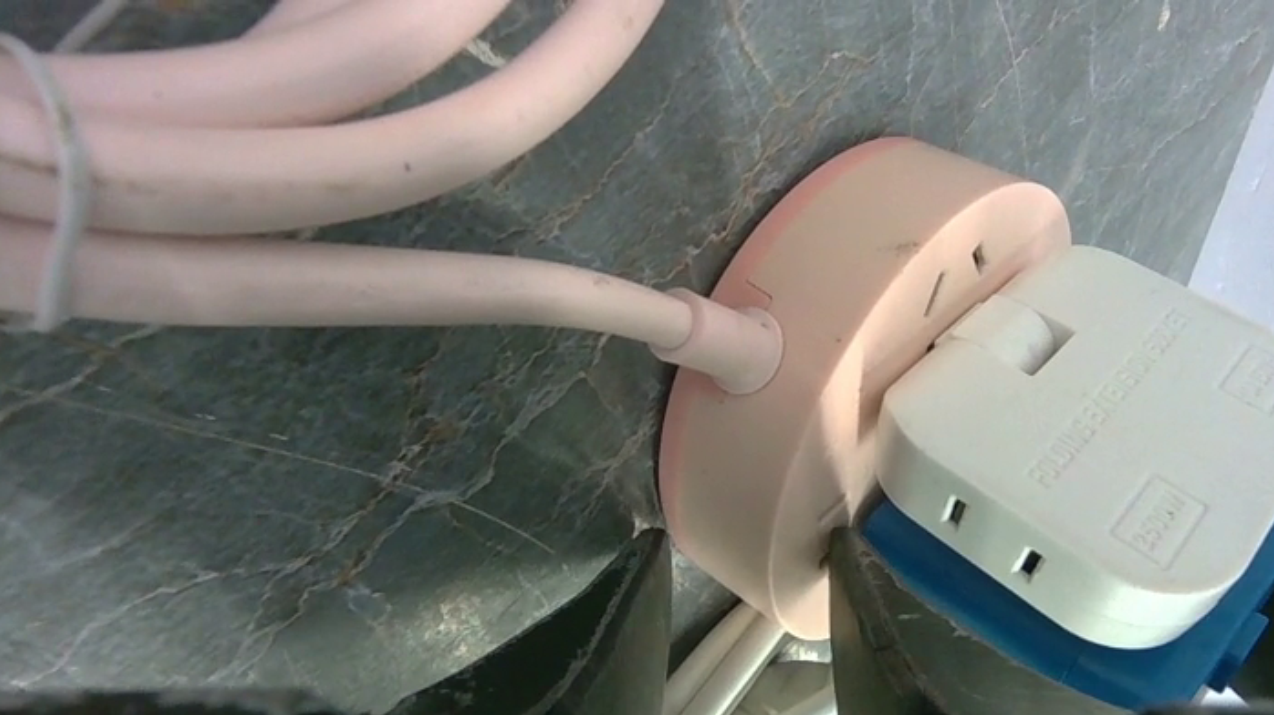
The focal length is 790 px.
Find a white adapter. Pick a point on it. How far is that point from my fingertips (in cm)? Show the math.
Where the fingertips would meet: at (745, 539), depth ≈ 14.9 cm
White adapter: at (1099, 424), depth ≈ 12.6 cm
Forward = object depth − fingertip depth = 12.6 − 14.9 = -2.3 cm
Right of the fingertips ≈ 5.7 cm
Down from the fingertips ≈ -2.1 cm
Distance = √(forward² + right² + down²) = √((-2.3)² + 5.7² + (-2.1)²) = 6.5 cm
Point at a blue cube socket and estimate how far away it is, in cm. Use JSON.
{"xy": [1138, 679], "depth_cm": 12.3}
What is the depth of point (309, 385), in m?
0.09
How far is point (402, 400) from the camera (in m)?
0.10
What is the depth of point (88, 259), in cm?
6.2
